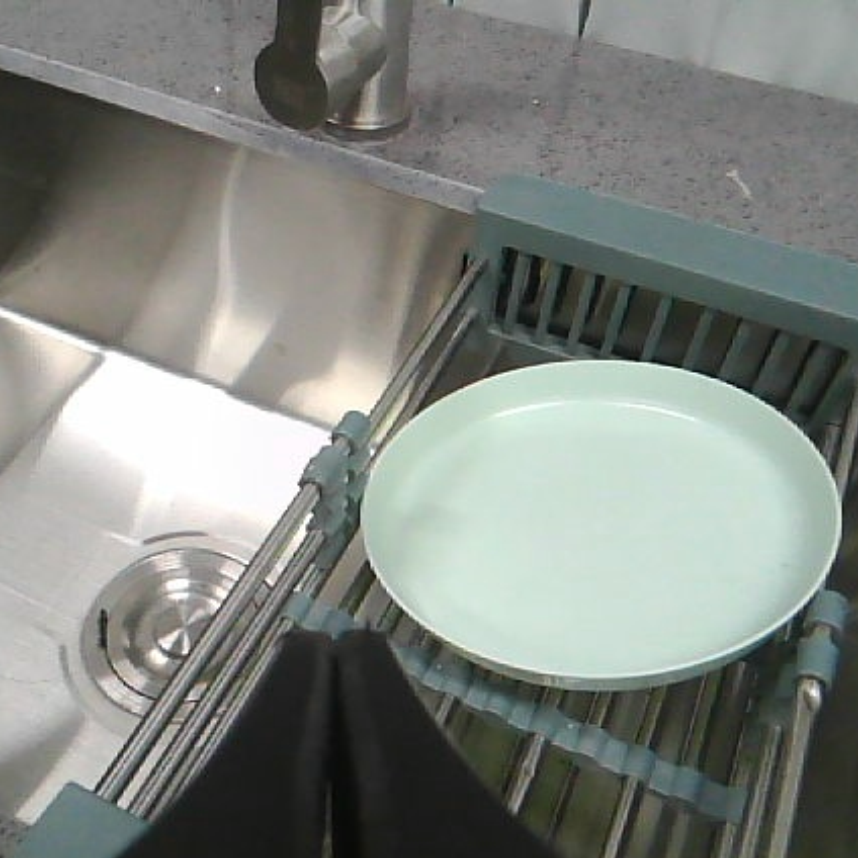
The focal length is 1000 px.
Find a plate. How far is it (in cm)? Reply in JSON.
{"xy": [602, 517], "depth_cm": 41.9}
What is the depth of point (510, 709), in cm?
38.4
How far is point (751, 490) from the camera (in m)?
0.410
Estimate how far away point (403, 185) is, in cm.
49.9
